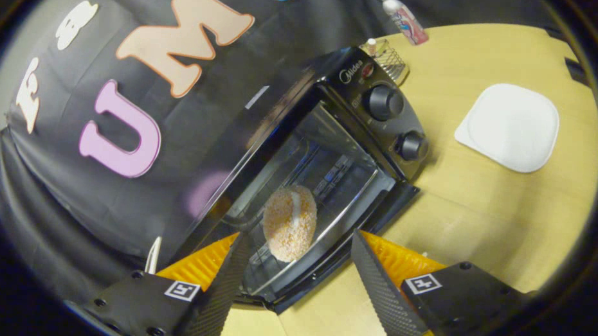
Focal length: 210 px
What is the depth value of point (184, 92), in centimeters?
That's 50.2 centimeters.

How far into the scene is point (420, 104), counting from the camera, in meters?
0.317 meters, roughly.

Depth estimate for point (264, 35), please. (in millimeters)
About 517 millimeters.

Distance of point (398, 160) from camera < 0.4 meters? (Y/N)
Y.

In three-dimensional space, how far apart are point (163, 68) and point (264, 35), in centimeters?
I'd say 32.7 centimeters.

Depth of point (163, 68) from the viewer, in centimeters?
Estimated at 43.7 centimeters.

